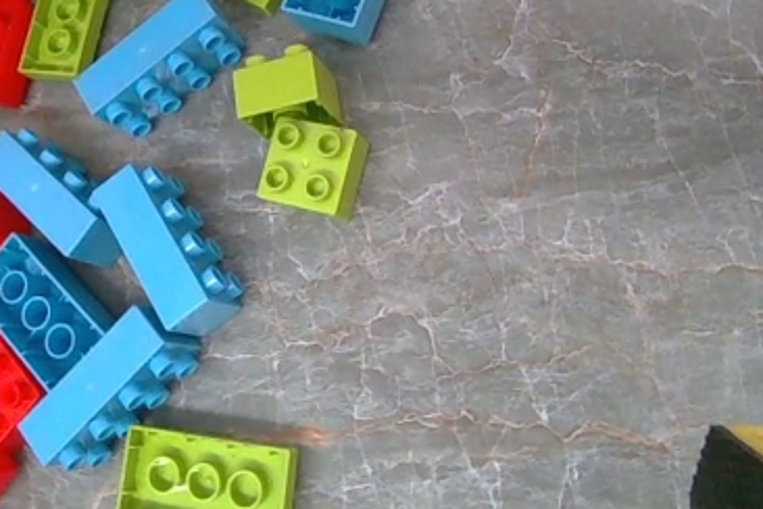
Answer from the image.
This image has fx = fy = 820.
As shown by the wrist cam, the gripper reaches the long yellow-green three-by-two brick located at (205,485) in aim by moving down.
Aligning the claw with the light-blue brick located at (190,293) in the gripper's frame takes 0.035 m left and 0.096 m down.
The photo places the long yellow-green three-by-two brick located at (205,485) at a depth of 0.290 m.
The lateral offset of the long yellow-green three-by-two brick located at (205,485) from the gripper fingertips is 0.031 m left.
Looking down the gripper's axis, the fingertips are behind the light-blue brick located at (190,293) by 0.168 m.
